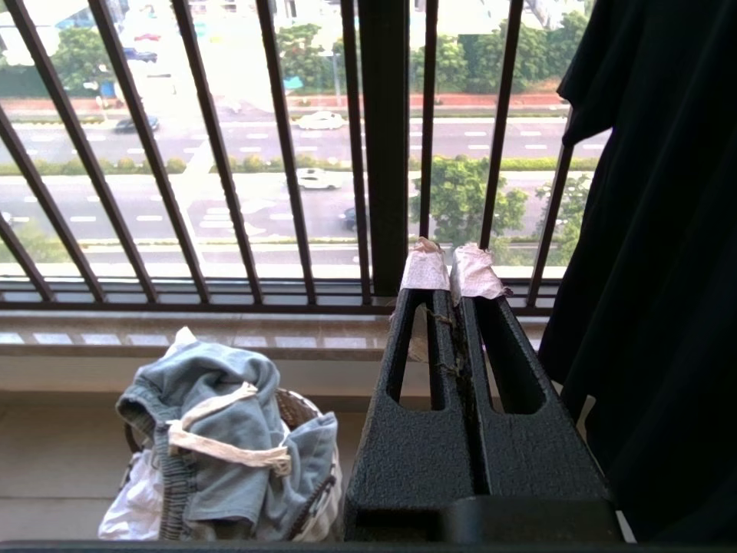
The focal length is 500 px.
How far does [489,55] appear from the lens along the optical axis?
791 millimetres

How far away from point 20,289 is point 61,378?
250 mm

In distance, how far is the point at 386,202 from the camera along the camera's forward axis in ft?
3.340

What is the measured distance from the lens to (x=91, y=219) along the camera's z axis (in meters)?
1.110

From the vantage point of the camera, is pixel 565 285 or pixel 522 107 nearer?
pixel 565 285

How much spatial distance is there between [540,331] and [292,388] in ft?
2.127

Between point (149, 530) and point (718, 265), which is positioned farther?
point (149, 530)

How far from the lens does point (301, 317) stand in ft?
4.047

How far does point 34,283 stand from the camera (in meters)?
1.209

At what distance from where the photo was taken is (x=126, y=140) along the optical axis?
0.960 metres

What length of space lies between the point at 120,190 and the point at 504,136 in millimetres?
772

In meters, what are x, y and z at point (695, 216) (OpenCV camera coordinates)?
(0.279, -0.052, 0.401)

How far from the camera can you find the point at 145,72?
0.864m

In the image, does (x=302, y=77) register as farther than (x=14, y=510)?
No

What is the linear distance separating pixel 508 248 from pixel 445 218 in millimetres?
167

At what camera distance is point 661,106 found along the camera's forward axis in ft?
1.359

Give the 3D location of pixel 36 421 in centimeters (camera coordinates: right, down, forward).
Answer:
(-88.5, 38.8, 138.9)

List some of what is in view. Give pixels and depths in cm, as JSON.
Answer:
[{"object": "basket", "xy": [295, 412], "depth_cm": 96.2}]
